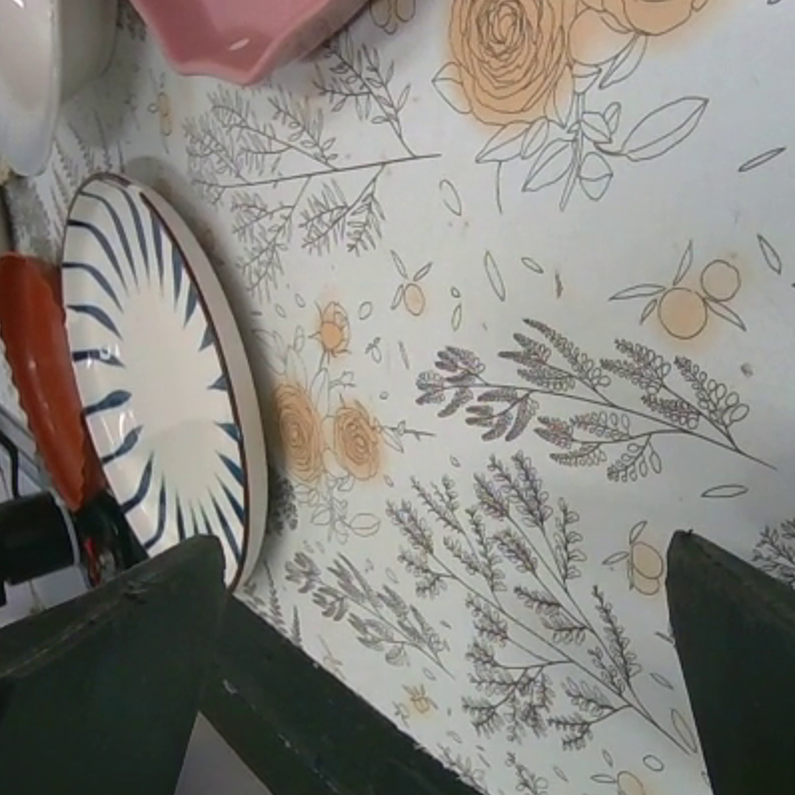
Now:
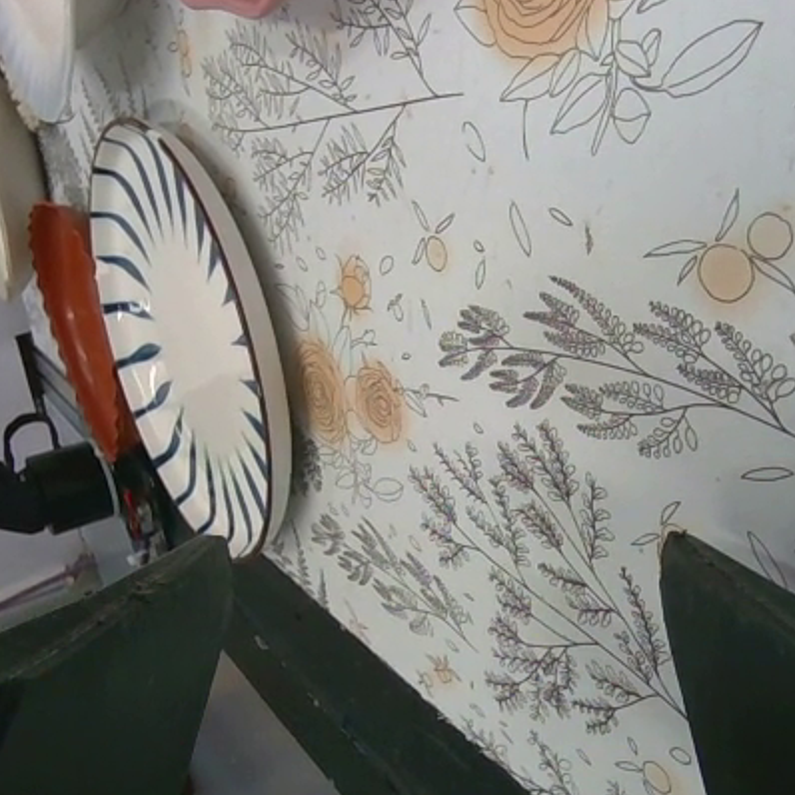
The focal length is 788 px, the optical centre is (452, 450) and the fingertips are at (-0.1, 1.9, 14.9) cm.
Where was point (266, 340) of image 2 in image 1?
[245, 383]
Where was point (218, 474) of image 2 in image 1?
[189, 517]
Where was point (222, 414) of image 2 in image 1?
[195, 457]
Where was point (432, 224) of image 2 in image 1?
[410, 272]
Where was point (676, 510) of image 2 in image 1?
[643, 529]
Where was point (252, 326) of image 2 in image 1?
[231, 369]
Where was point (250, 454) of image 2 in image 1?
[224, 495]
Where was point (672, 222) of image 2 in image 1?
[633, 269]
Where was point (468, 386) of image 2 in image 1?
[445, 422]
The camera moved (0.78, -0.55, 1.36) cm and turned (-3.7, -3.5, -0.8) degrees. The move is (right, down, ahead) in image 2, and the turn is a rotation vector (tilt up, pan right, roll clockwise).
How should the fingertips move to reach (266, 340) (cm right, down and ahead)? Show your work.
Match in image 1: (245, 383)
Lens distortion: small
Corrected for the turn = (245, 383) rotated by (3.7, 3.5, 0.8) degrees = (296, 330)
Disparity in x = 296 - 266 = 30 px
Pixels from centre = 296 - 452 = -156 px
Depth = (focal length · move right - pixels from centre · move ahead) / disparity = (788 · 0.78 - (-156) · 1.36) / 30 = (614.64 - (-212.16)) / 30 = 826.8 / 30 = 27.6 cm
Right of the camera = (x - centre x) · depth / focal length = (266 - 452) · 27.6 / 788 = -6.5 cm
Down from the camera = (y - centre y) · depth / focal length = (340 - 450) · 27.6 / 788 = -3.9 cm
Offset = (right, down, depth) - fingertips = (-6.5, -3.9, 27.6) - (-0.1, 1.9, 14.9) = (-6.4, -5.8, 12.7) cm
Is that point where the fingertips would close? no
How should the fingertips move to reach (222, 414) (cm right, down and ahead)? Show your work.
Match in image 1: (195, 457)
Lens distortion: small
Corrected for the turn = (195, 457) rotated by (3.7, 3.5, 0.8) degrees = (247, 403)
Disparity in x = 247 - 222 = 25 px
Pixels from centre = 247 - 452 = -205 px
Depth = (focal length · move right - pixels from centre · move ahead) / disparity = (788 · 0.78 - (-205) · 1.36) / 25 = (614.64 - (-278.8)) / 25 = 893.44 / 25 = 35.7 cm
Right of the camera = (x - centre x) · depth / focal length = (222 - 452) · 35.7 / 788 = -10.4 cm
Down from the camera = (y - centre y) · depth / focal length = (414 - 450) · 35.7 / 788 = -1.6 cm
Offset = (right, down, depth) - fingertips = (-10.4, -1.6, 35.7) - (-0.1, 1.9, 14.9) = (-10.3, -3.5, 20.8) cm
Is that point where the fingertips would close? no
